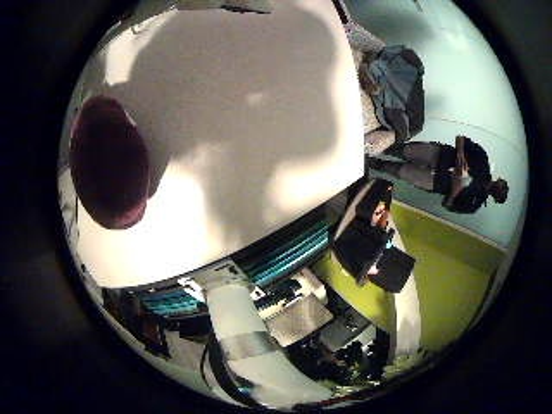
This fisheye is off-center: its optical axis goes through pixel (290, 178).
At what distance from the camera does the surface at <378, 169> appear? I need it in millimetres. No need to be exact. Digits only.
1122
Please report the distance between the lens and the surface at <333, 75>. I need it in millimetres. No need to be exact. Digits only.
173
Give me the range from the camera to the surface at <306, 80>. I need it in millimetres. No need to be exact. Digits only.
152
